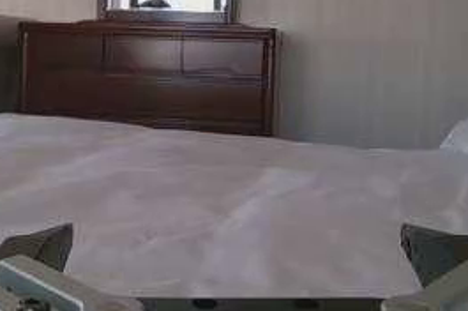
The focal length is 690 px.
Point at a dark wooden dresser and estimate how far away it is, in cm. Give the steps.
Pixel: (156, 75)
Endpoints: (24, 64), (274, 82)
Apparent size = √((274 - 24)² + (82 - 64)²) = 251 px
True size ≈ 112.1 cm
Distance from the camera = focal length · true size / apparent size = 690 · 112.1 / 251 = 308.2 cm
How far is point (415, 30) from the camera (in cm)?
327.1
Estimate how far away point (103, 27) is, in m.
3.038
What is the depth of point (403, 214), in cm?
75.4
